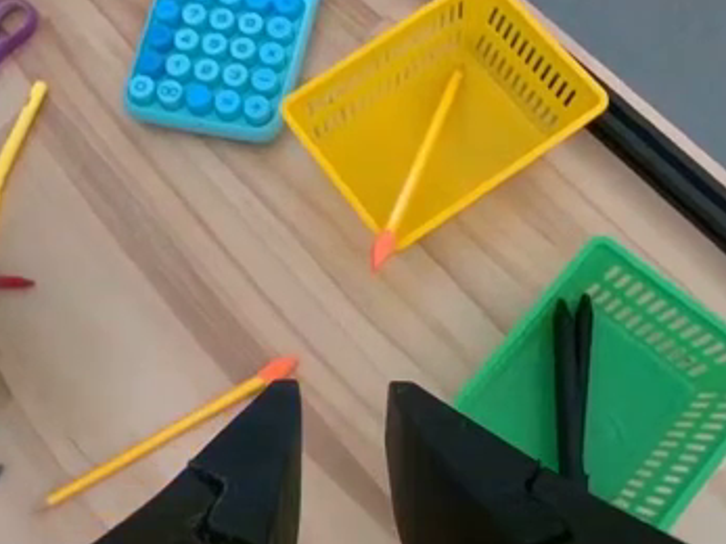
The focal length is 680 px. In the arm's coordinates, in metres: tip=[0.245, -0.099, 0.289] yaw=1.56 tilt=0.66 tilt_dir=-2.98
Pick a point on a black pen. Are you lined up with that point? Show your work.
Black pen: at (574, 381)
Where the gripper would land if lowered straight down: (369, 472)
Error right in the picture ≈ 0.115 m
Error up in the picture ≈ 0.048 m
Picture right, in the arm's axes = (cos(yaw), sin(yaw)) = (cos(1.56), sin(1.56)) = (0.011, 1.000)
Picture up, in the arm's axes = (-sin(yaw), cos(yaw)) = (-1.000, 0.011)
Move = error right × picture right + error up × picture up = 0.115 × (0.011, 1.000) + 0.048 × (-1.000, 0.011) = (-0.047, 0.116) m
Goal = tip + move = (0.245, -0.099) + (-0.047, 0.116) = (0.198, 0.017) m
Distance to move = √((-0.047)² + 0.116²) = 0.125 m
Lined up (within 0.02 m)? 0.125 ≥ 0.02, so no
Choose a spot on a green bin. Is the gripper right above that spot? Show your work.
Green bin: at (626, 392)
Where the gripper would land if lowered straight down: (369, 472)
Error right in the picture ≈ 0.149 m
Error up in the picture ≈ 0.044 m
Picture right, in the arm's axes = (cos(yaw), sin(yaw)) = (cos(1.56), sin(1.56)) = (0.011, 1.000)
Picture up, in the arm's axes = (-sin(yaw), cos(yaw)) = (-1.000, 0.011)
Move = error right × picture right + error up × picture up = 0.149 × (0.011, 1.000) + 0.044 × (-1.000, 0.011) = (-0.042, 0.149) m
Goal = tip + move = (0.245, -0.099) + (-0.042, 0.149) = (0.203, 0.050) m
Distance to move = √((-0.042)² + 0.149²) = 0.155 m
Lined up (within 0.02 m)? 0.155 ≥ 0.02, so no
